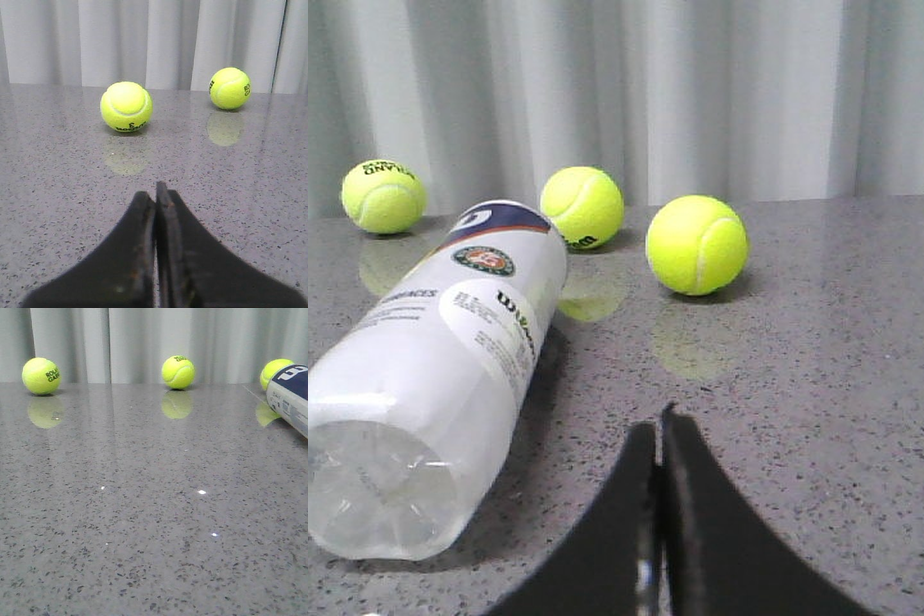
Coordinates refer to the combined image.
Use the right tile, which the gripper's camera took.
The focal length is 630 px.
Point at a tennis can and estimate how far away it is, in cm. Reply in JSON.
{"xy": [440, 372], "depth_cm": 20.9}
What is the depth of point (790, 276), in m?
0.45
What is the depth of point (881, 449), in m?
0.27
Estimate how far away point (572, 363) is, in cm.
34.3
